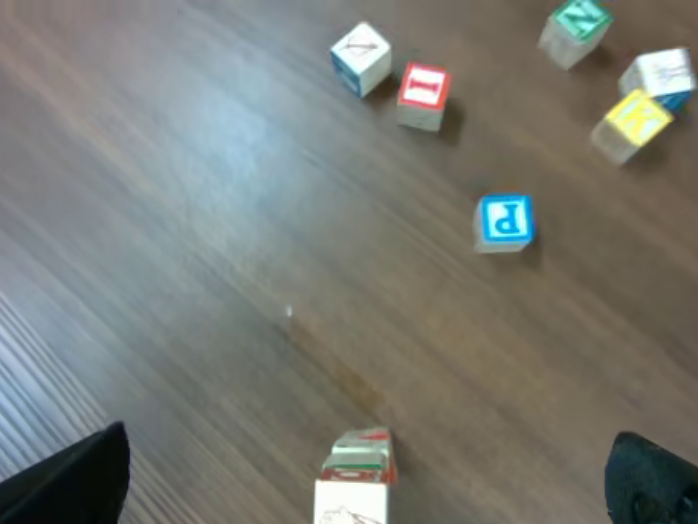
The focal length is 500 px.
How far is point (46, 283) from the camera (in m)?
0.355
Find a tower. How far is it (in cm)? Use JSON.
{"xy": [359, 492], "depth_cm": 20.3}
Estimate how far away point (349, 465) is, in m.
0.230
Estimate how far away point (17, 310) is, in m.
0.353
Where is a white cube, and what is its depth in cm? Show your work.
Pixel: (361, 57)
Endpoints: (344, 37), (382, 80)
Apparent span = √((382 − 344)² + (80 − 37)²) = 57 px
Real span ≈ 4.0 cm
Depth = focal length × real span / apparent span = 500 × 4.0 / 57 = 35.1 cm
